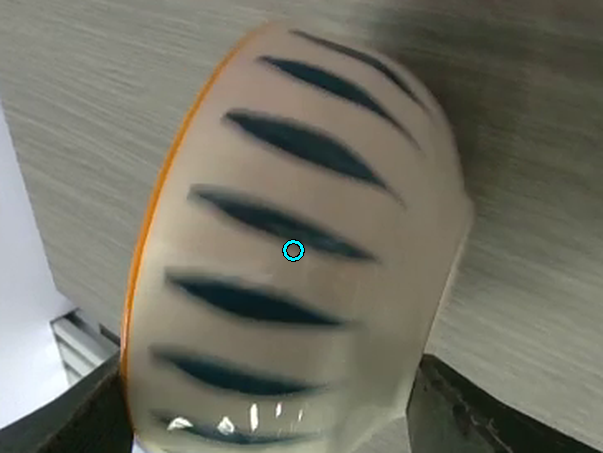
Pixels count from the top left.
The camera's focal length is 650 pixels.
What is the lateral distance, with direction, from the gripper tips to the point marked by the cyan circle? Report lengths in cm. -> Best guess: 0.3 centimeters right.
